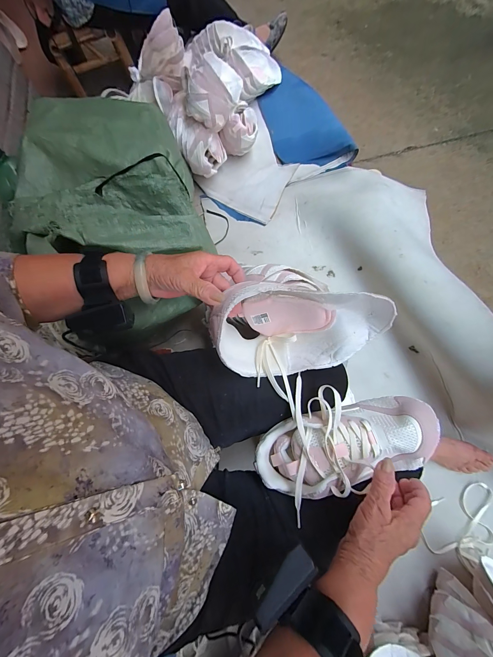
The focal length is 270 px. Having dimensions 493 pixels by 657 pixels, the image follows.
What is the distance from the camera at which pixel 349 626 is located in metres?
0.229

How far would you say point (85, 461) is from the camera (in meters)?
0.193

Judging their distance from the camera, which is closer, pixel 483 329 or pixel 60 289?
pixel 60 289

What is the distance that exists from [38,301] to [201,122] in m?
0.847

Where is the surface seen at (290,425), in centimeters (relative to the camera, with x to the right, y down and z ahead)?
(6.3, 13.9, 39.0)

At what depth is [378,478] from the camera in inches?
12.16

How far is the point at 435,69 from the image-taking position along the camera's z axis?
1210mm

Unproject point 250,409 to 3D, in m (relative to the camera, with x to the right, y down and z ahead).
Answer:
(0.005, 0.116, 0.390)

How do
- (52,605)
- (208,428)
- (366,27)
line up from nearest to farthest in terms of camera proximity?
(52,605) → (208,428) → (366,27)

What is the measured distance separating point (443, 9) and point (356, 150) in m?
1.224

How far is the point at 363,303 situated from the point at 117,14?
144.6 centimetres

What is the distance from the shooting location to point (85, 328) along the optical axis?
0.326 meters

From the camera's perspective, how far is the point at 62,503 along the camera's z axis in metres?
0.173

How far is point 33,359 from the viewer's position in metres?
0.208

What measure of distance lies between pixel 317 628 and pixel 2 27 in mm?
2384

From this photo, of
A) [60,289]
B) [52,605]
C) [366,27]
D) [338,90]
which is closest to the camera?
[52,605]

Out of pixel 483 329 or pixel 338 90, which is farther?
pixel 338 90

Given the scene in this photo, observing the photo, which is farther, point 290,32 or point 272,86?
point 290,32

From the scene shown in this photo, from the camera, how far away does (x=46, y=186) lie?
65.6cm

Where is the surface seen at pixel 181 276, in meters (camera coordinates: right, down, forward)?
(-0.075, -0.060, 0.312)

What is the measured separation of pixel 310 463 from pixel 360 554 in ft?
0.343

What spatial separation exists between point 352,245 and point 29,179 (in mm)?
859

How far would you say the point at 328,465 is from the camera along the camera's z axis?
36.0 centimetres
